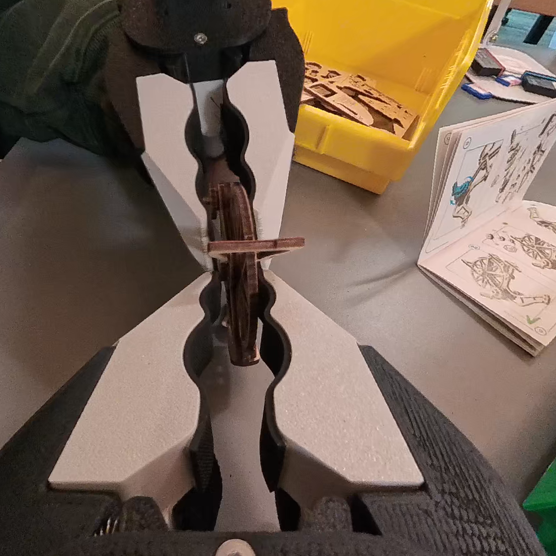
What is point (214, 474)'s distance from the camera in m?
0.149

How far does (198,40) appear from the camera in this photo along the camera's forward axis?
0.591ft

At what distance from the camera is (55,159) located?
0.893 ft

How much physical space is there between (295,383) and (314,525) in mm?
32

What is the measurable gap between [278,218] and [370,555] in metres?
0.132

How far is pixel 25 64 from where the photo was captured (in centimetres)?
25.7

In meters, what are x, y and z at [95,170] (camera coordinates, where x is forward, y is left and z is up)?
(0.273, 0.140, 0.080)

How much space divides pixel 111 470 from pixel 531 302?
0.900ft

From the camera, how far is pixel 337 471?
0.064m

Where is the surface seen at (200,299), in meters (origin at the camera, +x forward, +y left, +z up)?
(0.114, 0.025, -0.007)

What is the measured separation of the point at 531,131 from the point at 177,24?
0.239 meters

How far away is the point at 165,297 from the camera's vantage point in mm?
207

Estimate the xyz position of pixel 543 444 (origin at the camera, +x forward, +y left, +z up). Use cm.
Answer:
(19.7, -13.3, -8.6)

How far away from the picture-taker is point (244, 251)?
11.9cm

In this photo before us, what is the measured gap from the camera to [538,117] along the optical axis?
0.277m

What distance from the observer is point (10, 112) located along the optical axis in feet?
0.894
